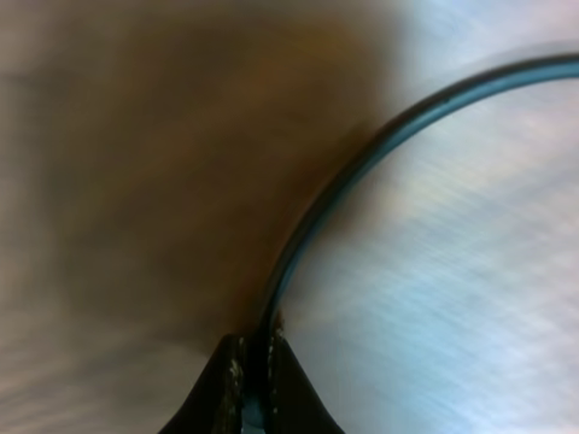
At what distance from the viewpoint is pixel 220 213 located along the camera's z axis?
0.276ft

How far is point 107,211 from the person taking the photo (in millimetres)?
85

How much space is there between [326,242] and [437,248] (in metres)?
0.023

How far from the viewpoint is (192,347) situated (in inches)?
3.91

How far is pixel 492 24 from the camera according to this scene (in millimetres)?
68

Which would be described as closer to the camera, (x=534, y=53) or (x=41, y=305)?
(x=534, y=53)

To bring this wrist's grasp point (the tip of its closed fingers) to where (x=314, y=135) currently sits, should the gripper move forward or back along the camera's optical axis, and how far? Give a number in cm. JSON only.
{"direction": "back", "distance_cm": 1.8}

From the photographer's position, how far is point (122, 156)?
3.15 inches

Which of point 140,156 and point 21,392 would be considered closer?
point 140,156

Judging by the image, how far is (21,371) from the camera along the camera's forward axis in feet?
0.352

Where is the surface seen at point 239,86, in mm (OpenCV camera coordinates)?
(-10, -25, 74)

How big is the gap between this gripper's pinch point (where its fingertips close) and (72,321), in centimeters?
4.9

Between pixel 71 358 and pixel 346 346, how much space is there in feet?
0.246

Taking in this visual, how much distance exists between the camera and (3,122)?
7.9 centimetres

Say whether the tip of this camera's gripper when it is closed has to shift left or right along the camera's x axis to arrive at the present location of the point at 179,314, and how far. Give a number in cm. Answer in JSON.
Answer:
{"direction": "left", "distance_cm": 1.9}

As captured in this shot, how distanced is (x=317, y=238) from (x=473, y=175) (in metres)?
0.033

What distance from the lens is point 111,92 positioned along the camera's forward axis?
0.075 meters

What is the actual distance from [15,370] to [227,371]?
0.079 metres

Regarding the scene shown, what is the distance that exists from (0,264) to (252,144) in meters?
0.072

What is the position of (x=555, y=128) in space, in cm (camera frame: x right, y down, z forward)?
(4.8, -1.6, 7.4)

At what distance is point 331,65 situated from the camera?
0.234 feet

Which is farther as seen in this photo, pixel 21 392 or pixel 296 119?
pixel 21 392

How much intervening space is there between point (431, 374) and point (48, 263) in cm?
9.8

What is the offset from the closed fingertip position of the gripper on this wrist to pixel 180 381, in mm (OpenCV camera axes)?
(-22, 11, 9)

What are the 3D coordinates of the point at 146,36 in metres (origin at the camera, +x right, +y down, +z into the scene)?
(-0.027, -0.034, 0.071)
